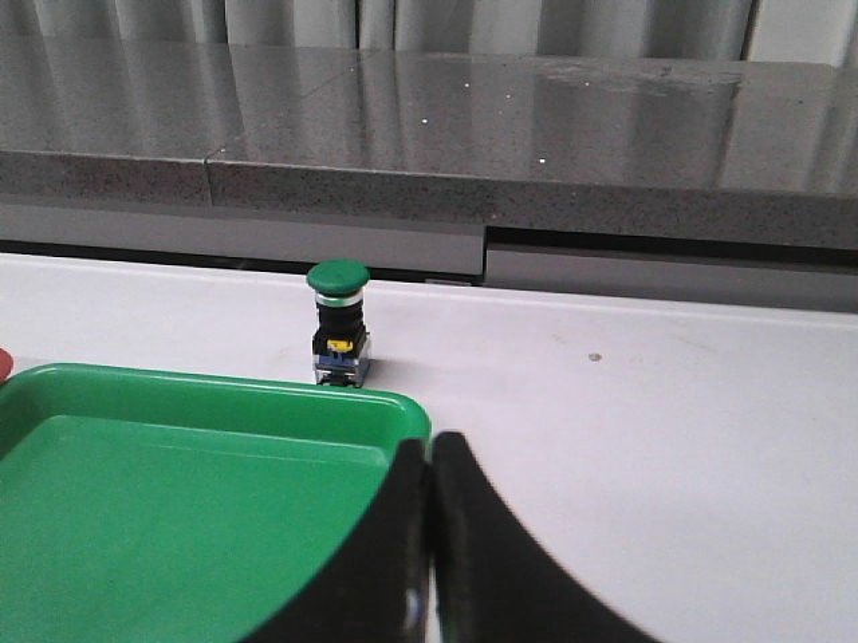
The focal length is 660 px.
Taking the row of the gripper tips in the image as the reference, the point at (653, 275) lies above it.
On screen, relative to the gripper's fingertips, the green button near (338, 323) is higher.
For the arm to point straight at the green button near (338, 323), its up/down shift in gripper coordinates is 8.1 cm down.
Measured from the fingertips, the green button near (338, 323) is 29.4 cm away.
